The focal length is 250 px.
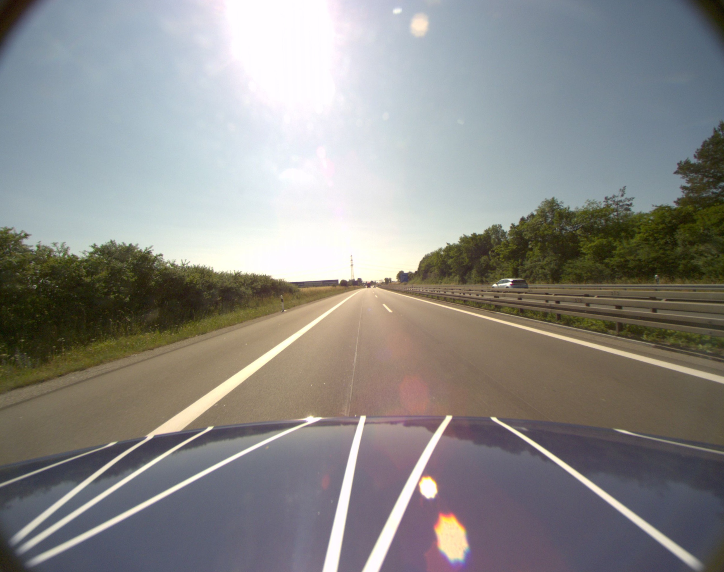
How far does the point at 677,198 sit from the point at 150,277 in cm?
4171

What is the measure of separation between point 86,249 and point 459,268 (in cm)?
6992

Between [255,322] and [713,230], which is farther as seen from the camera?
[713,230]

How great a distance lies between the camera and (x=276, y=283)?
27.9m

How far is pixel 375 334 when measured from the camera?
28.2 ft

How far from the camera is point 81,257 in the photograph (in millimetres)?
9630

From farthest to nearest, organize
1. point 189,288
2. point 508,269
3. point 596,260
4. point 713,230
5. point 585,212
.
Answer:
point 508,269 → point 585,212 → point 596,260 → point 713,230 → point 189,288

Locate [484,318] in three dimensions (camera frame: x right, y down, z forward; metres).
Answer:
(5.27, 1.28, 11.07)

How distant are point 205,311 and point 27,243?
7196mm

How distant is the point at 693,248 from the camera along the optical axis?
64.1ft

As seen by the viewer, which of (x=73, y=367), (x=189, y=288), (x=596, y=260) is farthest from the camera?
(x=596, y=260)

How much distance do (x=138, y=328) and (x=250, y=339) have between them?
196 inches

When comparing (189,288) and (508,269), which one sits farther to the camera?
(508,269)

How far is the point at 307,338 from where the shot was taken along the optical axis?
8.26m

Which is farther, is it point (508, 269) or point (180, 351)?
point (508, 269)

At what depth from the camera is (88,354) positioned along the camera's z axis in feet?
23.7

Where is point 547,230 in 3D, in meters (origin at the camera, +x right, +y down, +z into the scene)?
(24.65, -7.87, 34.08)

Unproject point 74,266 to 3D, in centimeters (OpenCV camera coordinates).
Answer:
(-937, -73, 824)

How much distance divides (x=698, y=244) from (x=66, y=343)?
36.8 meters

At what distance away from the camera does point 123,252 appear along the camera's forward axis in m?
10.3

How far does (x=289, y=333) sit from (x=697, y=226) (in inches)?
1214

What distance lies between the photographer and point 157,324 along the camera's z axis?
10.3 m

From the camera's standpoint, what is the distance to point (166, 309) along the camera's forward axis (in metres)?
11.6
